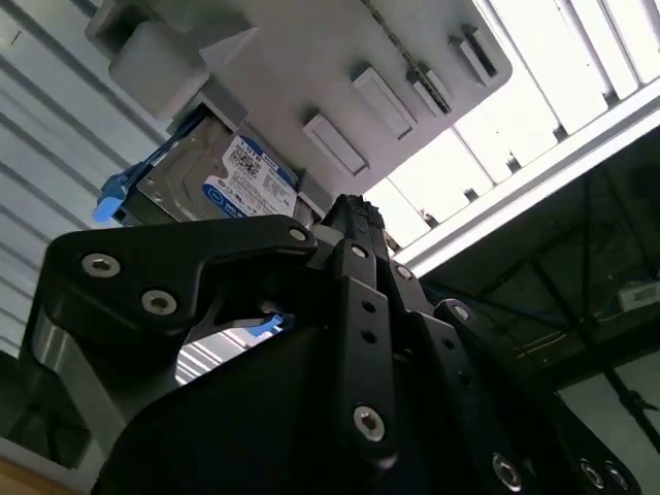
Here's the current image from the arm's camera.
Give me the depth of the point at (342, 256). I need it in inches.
4.5 inches
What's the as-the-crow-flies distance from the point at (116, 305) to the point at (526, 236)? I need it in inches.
55.1 inches
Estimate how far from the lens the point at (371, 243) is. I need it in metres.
0.138 metres
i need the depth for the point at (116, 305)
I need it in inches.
2.6 inches
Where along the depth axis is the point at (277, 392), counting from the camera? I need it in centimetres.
7.1 centimetres
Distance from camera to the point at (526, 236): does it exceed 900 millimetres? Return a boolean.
true
